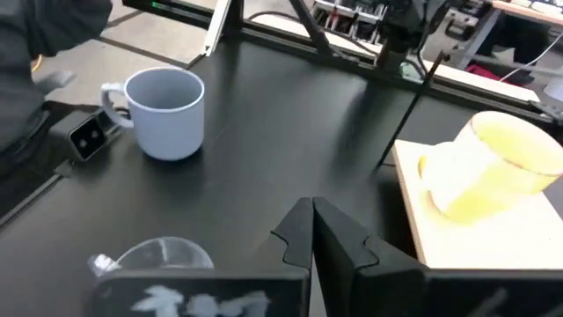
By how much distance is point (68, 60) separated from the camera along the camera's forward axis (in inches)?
74.05

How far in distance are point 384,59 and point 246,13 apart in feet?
1.20

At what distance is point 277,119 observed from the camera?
46.9 cm

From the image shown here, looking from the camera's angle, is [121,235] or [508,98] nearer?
[121,235]

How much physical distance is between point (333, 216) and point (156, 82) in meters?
0.34

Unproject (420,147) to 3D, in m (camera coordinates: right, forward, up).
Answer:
(0.200, 0.408, 0.018)

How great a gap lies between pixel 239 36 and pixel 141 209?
0.48 metres

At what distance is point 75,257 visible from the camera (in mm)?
272

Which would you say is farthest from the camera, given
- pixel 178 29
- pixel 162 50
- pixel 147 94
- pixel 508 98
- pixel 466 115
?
pixel 178 29

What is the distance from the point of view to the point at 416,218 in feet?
1.05

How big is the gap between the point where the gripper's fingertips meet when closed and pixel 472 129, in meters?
0.25

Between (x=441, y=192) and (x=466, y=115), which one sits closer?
(x=441, y=192)

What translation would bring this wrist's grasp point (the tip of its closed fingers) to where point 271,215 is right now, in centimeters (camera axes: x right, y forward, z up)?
(-2.3, 23.3, -4.8)

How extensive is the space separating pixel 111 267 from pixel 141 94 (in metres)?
0.22

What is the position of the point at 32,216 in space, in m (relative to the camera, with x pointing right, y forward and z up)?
(-0.259, 0.292, -0.059)

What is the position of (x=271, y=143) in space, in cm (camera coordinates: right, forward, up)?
(-1.6, 42.7, 2.4)

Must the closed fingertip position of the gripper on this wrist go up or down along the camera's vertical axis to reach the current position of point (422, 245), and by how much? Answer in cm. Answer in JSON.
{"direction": "down", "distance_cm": 7.2}

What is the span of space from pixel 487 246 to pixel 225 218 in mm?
294

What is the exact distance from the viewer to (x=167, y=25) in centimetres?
244.8

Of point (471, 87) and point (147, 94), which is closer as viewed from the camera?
point (147, 94)

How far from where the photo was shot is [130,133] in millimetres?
394

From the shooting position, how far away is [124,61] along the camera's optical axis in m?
1.98

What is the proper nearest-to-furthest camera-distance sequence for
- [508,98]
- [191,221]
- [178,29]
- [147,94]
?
1. [191,221]
2. [147,94]
3. [508,98]
4. [178,29]

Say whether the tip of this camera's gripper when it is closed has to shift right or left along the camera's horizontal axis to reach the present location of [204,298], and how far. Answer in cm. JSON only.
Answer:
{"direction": "left", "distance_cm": 2.0}

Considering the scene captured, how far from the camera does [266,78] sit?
549 millimetres

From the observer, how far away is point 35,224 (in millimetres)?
287

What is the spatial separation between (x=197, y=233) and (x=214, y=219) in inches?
0.96
